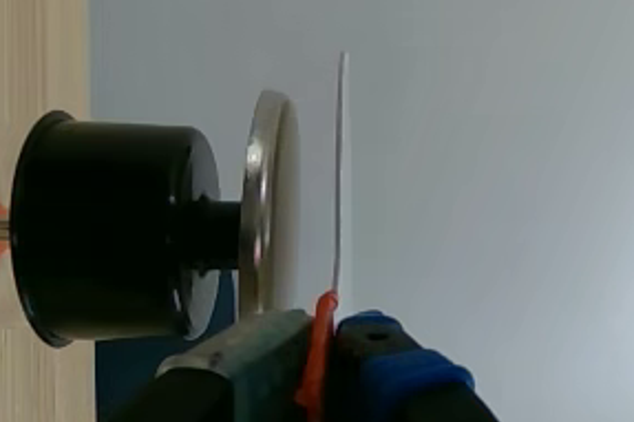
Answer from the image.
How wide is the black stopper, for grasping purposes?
3.6cm, roughly.
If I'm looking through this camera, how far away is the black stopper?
I'd estimate 13.7cm.
